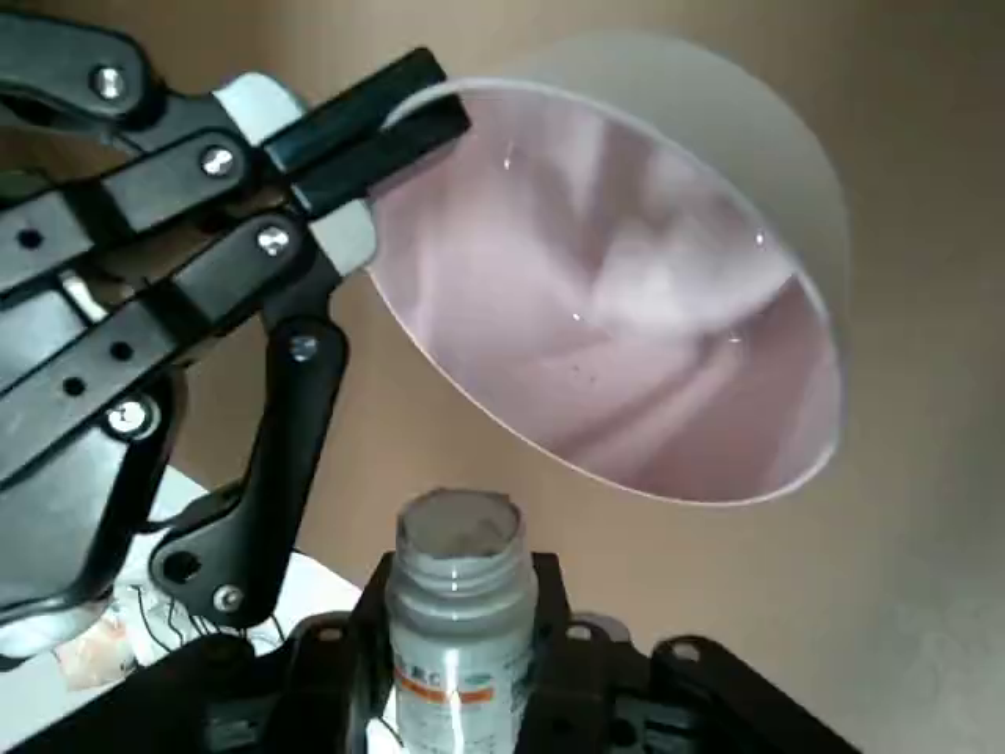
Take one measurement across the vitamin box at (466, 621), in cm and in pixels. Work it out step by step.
Real size ≈ 2.9 cm
Opposite edges: (388, 621), (534, 621)
Size in pixels = 534 − 388 = 146 px
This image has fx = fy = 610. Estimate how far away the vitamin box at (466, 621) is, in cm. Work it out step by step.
Distance = focal length × real size ÷ size in pixels = 610 × 2.9 ÷ 146 = 12.1 cm
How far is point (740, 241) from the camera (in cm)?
17.7
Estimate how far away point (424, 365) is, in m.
0.51
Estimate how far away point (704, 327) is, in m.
0.19
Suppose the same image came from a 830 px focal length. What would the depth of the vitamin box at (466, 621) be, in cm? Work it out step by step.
Distance = focal length × real size ÷ size in pixels = 830 × 2.9 ÷ 146 = 16.5 cm
